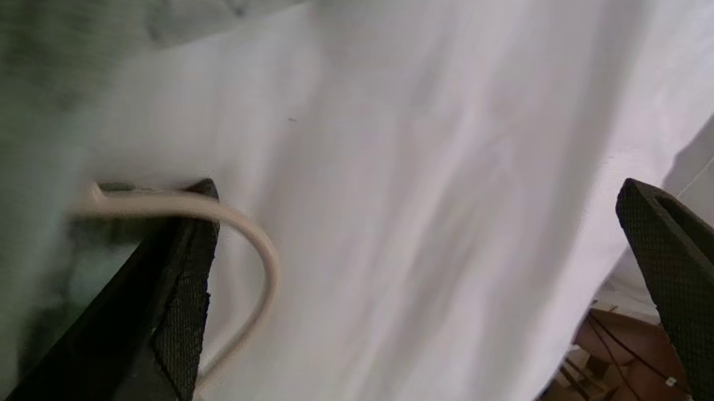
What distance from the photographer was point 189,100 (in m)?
0.097

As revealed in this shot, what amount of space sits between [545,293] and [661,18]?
0.112 metres

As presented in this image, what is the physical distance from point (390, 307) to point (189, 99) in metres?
0.093

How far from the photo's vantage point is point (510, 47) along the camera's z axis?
13.1 centimetres

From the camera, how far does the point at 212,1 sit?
90 millimetres

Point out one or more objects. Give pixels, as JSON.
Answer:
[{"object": "hanger", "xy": [262, 245]}]

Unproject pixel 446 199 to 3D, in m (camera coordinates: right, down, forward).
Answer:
(0.026, 0.000, 0.148)

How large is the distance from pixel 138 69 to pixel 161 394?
0.176 feet

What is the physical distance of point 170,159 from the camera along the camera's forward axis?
101 mm

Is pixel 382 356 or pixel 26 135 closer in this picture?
pixel 26 135

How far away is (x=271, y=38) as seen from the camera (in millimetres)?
99

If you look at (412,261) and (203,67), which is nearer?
(203,67)

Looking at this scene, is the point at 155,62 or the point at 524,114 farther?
the point at 524,114

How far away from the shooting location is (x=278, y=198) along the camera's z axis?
11.8cm

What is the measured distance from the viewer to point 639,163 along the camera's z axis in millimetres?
197

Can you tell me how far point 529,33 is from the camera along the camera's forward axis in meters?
0.132

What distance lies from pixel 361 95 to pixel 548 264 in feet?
0.399

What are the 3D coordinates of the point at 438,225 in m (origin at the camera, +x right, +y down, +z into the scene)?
(0.024, 0.008, 0.154)
